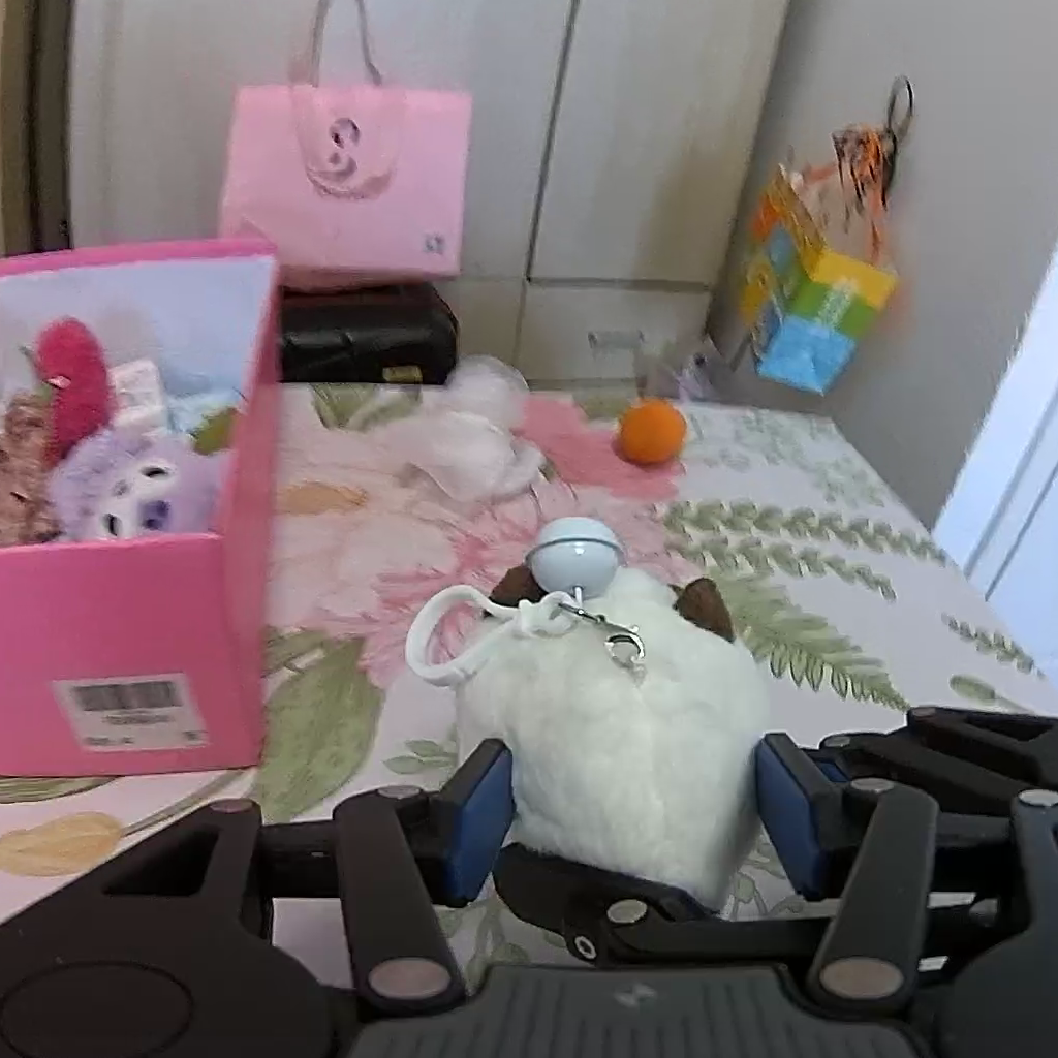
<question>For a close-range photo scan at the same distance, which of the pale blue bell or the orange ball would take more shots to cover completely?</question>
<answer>The orange ball.</answer>
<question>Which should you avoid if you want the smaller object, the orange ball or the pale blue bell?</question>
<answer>The orange ball.</answer>
